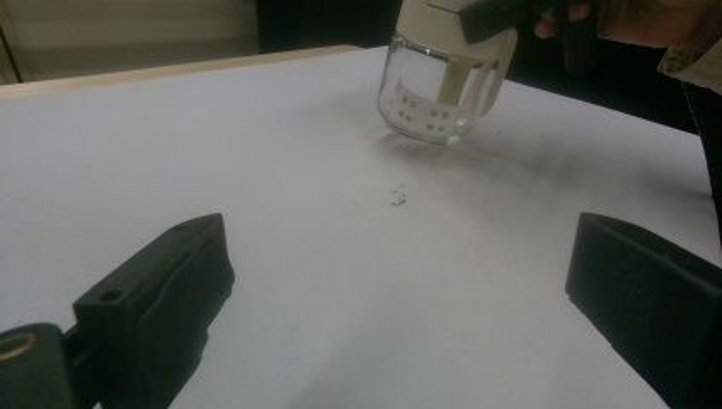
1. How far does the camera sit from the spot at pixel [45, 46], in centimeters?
~115.8cm
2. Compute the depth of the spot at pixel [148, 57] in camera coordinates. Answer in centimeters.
~141.5cm
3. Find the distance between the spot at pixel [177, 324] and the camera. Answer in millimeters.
~68mm
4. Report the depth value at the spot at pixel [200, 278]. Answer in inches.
~3.0in
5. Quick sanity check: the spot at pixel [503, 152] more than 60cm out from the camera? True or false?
False
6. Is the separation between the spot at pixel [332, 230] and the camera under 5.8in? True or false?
False
